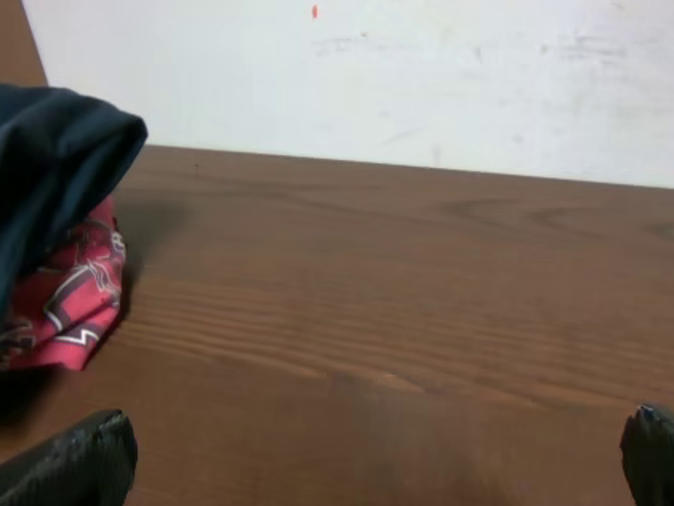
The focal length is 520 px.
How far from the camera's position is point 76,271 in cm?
37.4

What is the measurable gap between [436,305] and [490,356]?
0.065 meters

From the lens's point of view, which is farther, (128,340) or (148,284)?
(148,284)

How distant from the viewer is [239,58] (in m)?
0.608

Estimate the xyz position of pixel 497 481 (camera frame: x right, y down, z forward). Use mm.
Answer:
(84, 119, 265)

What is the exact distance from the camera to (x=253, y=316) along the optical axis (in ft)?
1.275

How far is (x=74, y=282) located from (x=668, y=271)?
46.2cm

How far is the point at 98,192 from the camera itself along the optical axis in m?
0.375

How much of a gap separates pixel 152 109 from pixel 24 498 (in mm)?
663

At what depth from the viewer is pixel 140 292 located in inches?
16.52

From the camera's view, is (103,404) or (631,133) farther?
(631,133)

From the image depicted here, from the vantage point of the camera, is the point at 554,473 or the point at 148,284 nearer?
the point at 554,473

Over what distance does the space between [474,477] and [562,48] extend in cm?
44.0

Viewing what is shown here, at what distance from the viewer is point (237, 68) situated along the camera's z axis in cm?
61.5

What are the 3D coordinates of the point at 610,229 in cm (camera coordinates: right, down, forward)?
(26.5, -2.2, 48.1)

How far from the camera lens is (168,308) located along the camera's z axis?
0.402 metres

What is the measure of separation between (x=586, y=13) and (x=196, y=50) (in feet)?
1.405

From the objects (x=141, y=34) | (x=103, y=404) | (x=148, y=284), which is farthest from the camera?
(x=141, y=34)

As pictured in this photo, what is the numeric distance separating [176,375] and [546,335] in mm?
252

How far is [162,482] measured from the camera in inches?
10.87

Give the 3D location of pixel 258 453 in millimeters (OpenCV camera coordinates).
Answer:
(-42, 109, 288)

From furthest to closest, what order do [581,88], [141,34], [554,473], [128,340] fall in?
1. [141,34]
2. [581,88]
3. [128,340]
4. [554,473]

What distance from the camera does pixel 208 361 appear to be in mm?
351
